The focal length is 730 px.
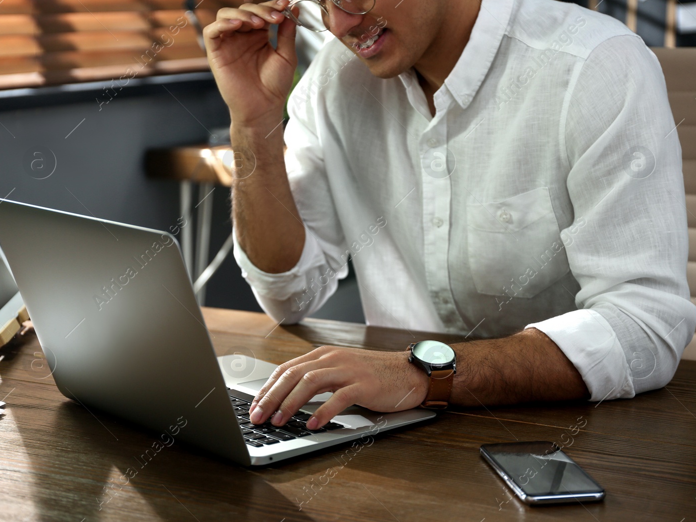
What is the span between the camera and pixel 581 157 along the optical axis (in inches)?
40.1

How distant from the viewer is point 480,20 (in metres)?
1.15

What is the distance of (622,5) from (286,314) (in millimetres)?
2140

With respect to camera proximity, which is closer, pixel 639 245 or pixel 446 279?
pixel 639 245

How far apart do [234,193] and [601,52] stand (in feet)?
2.08

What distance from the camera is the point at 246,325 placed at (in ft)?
3.87

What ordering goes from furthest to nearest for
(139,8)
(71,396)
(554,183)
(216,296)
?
(216,296), (139,8), (554,183), (71,396)

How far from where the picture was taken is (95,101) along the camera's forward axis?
7.17 feet

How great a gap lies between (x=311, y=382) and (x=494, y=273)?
1.75 feet

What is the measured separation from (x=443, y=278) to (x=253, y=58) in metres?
0.52

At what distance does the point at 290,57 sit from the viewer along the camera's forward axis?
1.28 metres

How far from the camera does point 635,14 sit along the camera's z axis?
2.69 metres

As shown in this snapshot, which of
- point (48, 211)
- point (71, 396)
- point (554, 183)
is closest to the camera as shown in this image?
point (48, 211)

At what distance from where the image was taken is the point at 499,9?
1154 millimetres

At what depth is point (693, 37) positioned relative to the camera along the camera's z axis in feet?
8.62

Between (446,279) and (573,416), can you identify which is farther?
(446,279)

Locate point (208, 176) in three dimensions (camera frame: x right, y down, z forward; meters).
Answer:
(-0.46, -0.28, 2.41)

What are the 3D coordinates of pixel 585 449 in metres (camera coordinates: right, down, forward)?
(0.24, 0.19, 0.72)

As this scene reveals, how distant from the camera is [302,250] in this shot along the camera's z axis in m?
1.30

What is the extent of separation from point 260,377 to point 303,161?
1.88ft

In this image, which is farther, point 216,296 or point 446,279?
point 216,296

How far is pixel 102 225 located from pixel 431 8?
710 millimetres

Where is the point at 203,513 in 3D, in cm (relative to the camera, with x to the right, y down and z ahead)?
(-12, 21, 60)
